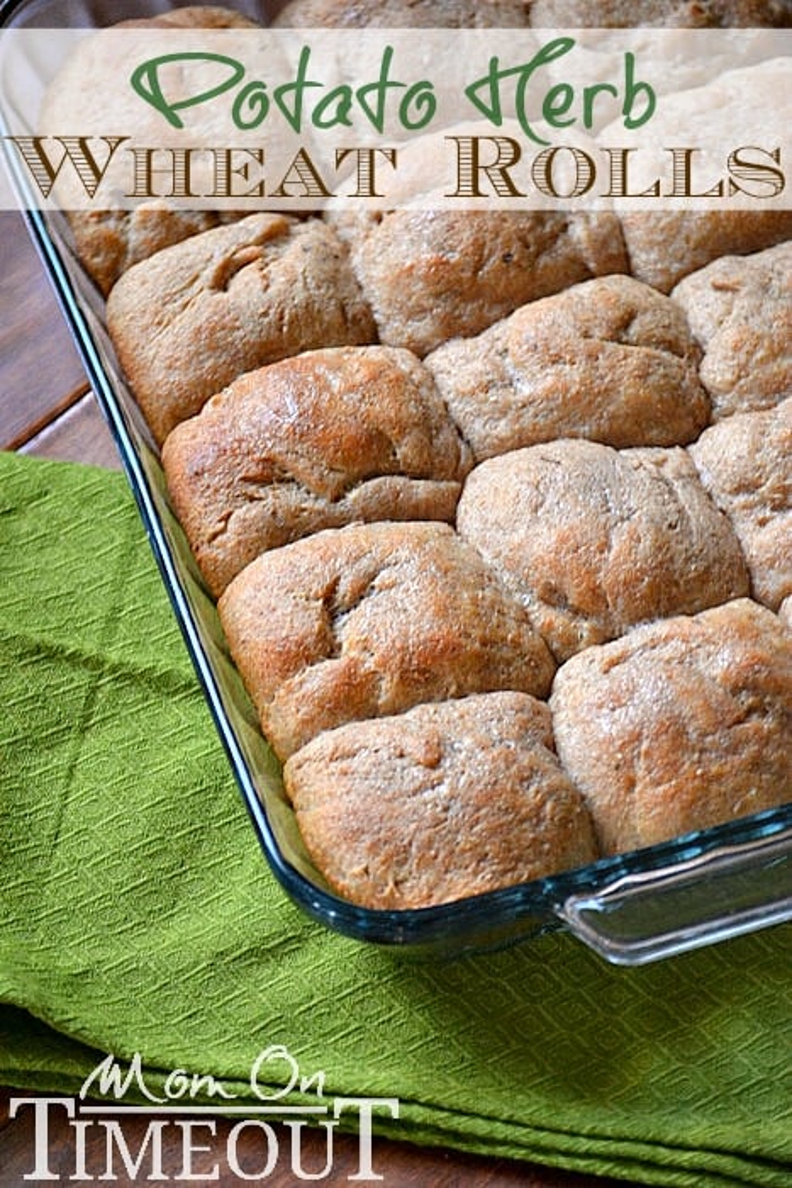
Next: overall length of the golden brown roll seen at [375, 628]. Answer in centimetres.
around 6.2 centimeters

how far away is the golden brown roll seen at [375, 628] from the camera in this shot
Answer in centimetres.
Depth: 52.3 centimeters.

